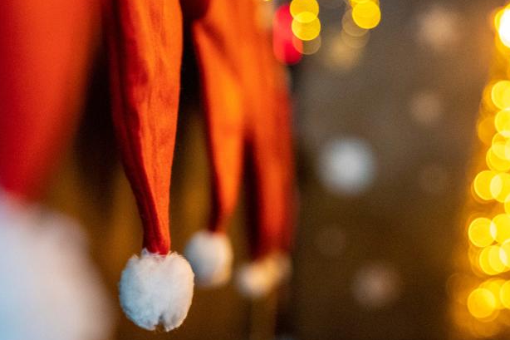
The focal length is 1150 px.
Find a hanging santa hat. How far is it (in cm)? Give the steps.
Position in the image: (267, 173)
Endpoints: (262, 295), (267, 33)
Size in the image = sqrt((267 - 262)^2 + (295 - 33)^2) = 262 px
Real size ≈ 29.0 cm
Distance from the camera = focal length * real size / size in the image = 1150 * 29.0 / 262 = 127.3 cm
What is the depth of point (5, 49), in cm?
86.3
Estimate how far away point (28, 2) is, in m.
0.87
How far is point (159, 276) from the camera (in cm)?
89.5
